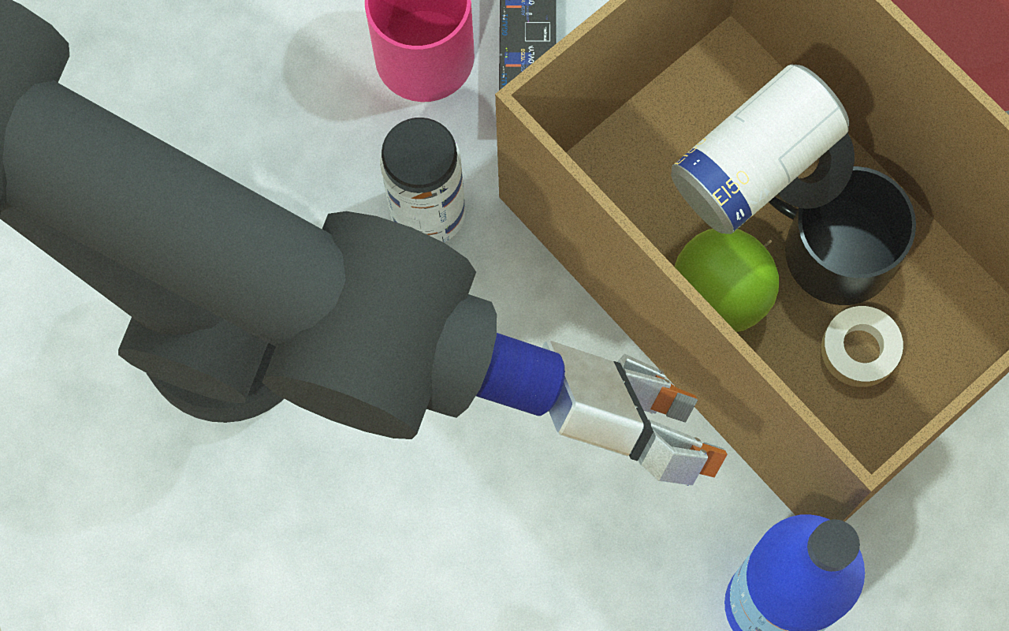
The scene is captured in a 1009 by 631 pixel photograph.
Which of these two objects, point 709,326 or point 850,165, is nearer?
point 709,326

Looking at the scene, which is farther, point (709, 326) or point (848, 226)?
point (848, 226)

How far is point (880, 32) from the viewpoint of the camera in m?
1.384

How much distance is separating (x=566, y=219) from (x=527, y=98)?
0.102m

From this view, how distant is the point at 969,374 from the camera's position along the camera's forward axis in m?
1.502

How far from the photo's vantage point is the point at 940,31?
5.190ft

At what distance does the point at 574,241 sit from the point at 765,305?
0.156 m

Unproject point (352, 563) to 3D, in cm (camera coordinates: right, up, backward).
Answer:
(-11.8, -19.3, -146.9)

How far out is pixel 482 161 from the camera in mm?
1559

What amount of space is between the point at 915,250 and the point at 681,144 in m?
0.209

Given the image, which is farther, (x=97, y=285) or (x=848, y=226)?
(x=848, y=226)

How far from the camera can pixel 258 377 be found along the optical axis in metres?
1.475

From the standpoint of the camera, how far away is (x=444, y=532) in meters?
1.475

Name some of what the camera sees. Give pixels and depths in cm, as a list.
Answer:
- bottle (797, 577): 123.2 cm

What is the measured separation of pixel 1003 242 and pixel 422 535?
0.504 meters

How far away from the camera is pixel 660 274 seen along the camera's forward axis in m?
1.311

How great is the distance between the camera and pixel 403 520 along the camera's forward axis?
1478 mm

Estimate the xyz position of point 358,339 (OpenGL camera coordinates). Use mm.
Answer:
(-88, -14, -1138)
